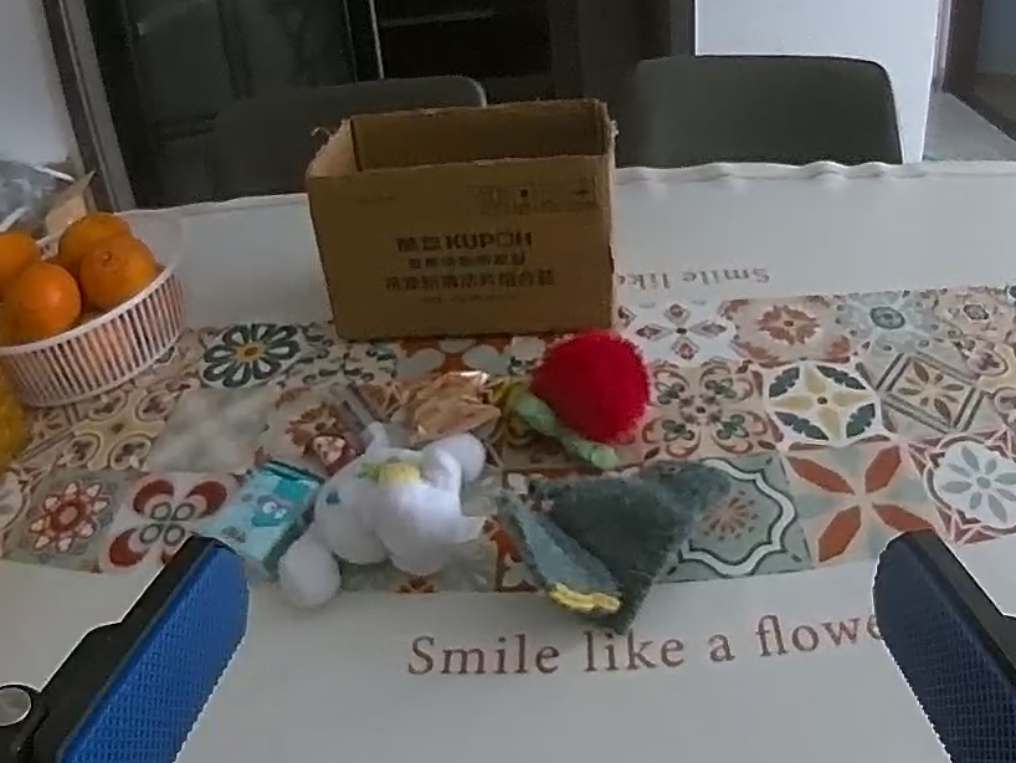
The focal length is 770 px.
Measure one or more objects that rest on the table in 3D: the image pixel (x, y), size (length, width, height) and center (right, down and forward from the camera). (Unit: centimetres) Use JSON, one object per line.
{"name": "white plush toy", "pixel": [401, 507], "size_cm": [14.8, 7.0, 6.4], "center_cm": [-6.2, 8.5, 43.1]}
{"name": "gray cloth", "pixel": [598, 546], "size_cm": [11.2, 8.1, 5.6], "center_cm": [5.6, 8.4, 42.0]}

